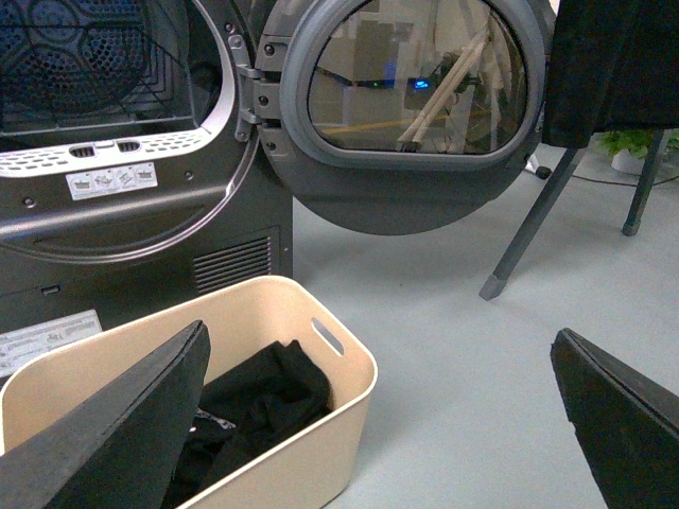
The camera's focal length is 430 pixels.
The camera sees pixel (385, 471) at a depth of 61 centimetres.
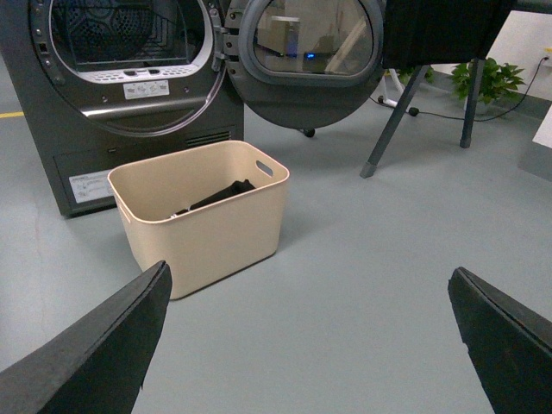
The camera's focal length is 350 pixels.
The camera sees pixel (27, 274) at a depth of 82 centimetres.
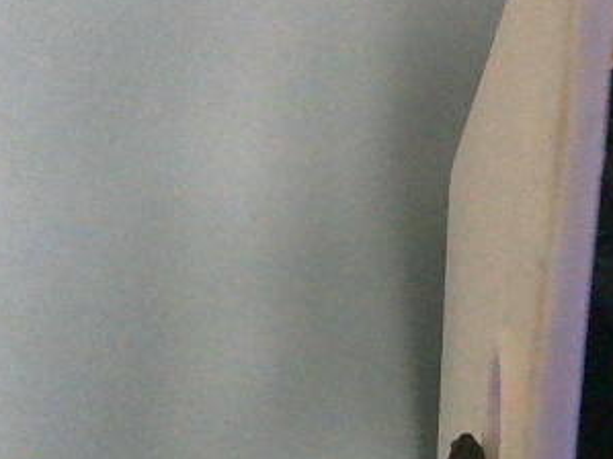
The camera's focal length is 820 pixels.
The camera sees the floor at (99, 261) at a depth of 33 centimetres.
